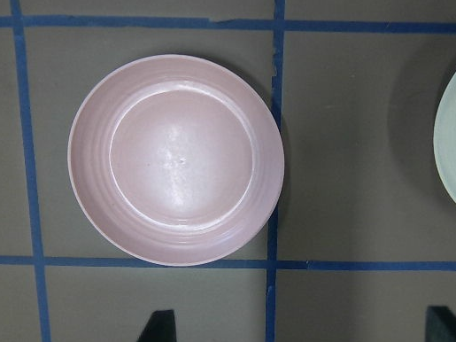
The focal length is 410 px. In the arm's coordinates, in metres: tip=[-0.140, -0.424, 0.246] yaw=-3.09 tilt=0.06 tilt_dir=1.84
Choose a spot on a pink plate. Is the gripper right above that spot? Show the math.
Pink plate: pixel (176, 152)
Going straight down, the gripper lands at: (277, 185)
Error right in the image ~ -0.099 m
Error up in the image ~ 0.033 m
Image right, in the arm's axes = (cos(yaw), sin(yaw)) = (cos(-3.09), sin(-3.09)) = (-0.999, -0.052)
Image up, in the arm's axes = (-sin(yaw), cos(yaw)) = (0.052, -0.999)
Move = error right * image right + error up * image up = -0.099 * (-0.999, -0.052) + 0.033 * (0.052, -0.999) = (0.101, -0.028) m
New position = tip + move = (-0.140, -0.424) + (0.101, -0.028) = (-0.039, -0.452) m
Length of the move = sqrt(0.101**2 + (-0.028)**2) = 0.105 m
Lined up (within 0.02 m)? 0.105 >= 0.02, so no
